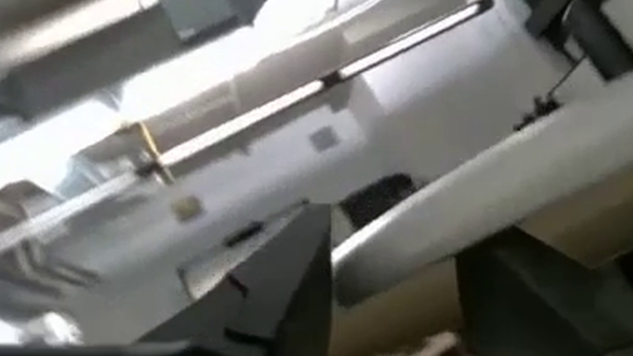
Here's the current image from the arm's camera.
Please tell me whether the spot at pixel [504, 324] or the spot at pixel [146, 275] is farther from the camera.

the spot at pixel [146, 275]

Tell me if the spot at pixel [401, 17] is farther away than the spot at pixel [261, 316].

yes

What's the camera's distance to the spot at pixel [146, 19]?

around 10.1 feet

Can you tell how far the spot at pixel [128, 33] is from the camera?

around 10.0 feet

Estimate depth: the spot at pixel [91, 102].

around 10.1 feet

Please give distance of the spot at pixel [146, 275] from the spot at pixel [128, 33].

around 7.1 feet

